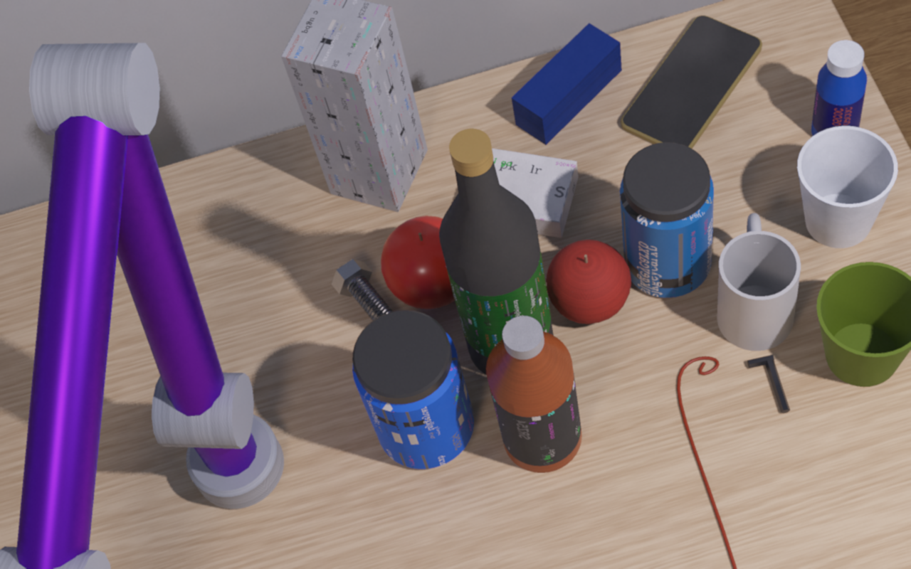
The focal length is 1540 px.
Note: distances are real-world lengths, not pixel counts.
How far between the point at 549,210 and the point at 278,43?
552mm

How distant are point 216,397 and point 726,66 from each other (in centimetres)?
59.4

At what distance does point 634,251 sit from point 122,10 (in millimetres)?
699

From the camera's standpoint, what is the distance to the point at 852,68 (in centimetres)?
131.3

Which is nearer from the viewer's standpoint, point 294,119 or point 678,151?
point 678,151

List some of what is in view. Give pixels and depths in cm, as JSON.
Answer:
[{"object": "hex key", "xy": [773, 378], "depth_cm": 129.1}]

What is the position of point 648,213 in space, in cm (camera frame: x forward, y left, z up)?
(123.7, -15.5, 5.8)

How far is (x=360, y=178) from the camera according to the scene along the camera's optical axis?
140.2 cm

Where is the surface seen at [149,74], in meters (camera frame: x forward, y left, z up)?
(0.998, 0.198, 0.137)

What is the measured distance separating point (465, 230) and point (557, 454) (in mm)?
222

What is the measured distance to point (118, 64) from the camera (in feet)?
3.16

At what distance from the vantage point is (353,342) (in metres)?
1.37

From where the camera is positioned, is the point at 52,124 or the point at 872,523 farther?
the point at 872,523

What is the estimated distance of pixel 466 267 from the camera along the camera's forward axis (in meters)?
1.17

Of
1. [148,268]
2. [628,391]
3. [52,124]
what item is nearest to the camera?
[52,124]

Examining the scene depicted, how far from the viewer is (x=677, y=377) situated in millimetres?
1308

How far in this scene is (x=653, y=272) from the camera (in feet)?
4.30

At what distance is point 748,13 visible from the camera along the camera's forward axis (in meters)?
1.49
